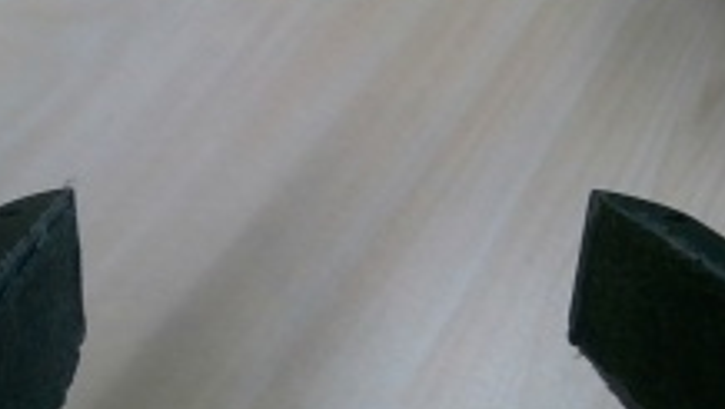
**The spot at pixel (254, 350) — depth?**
0.178 m

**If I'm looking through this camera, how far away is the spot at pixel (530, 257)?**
0.217 m

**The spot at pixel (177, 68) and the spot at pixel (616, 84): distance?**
0.149 m

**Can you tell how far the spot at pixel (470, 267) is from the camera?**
0.209 m

